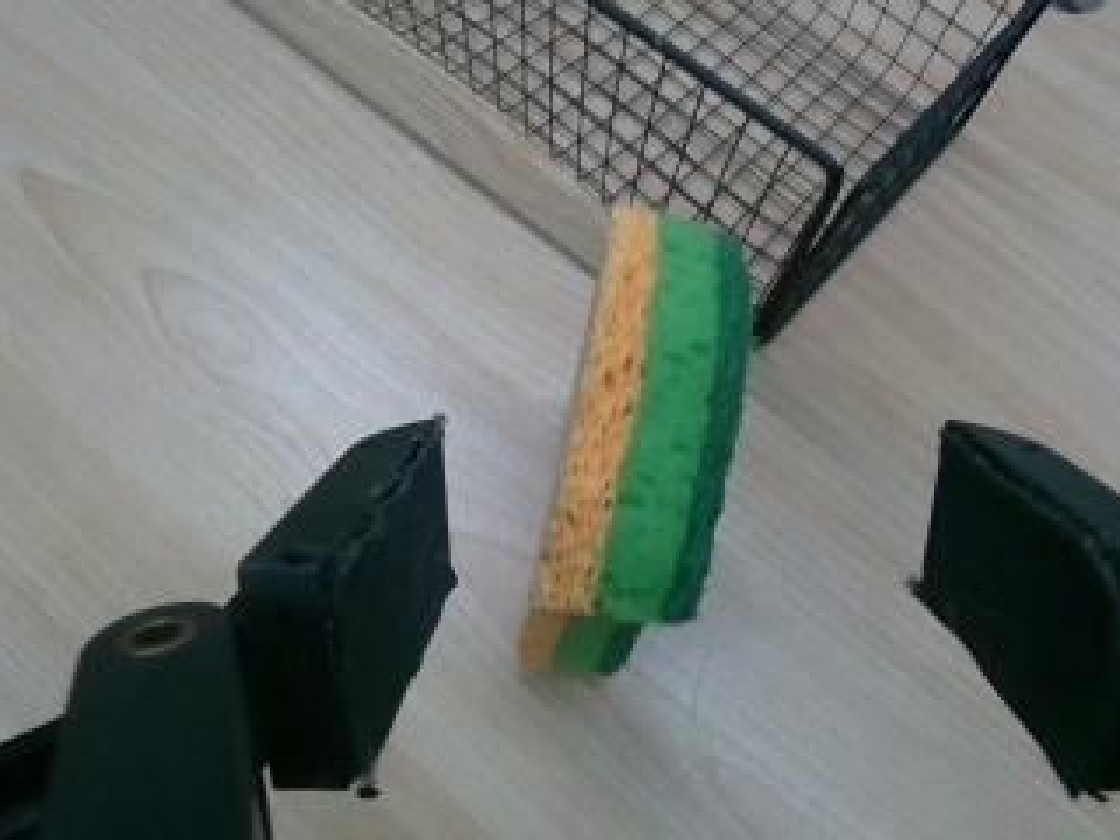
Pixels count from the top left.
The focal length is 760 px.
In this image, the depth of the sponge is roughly 12.1 centimeters.
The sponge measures 2.6 centimeters across.
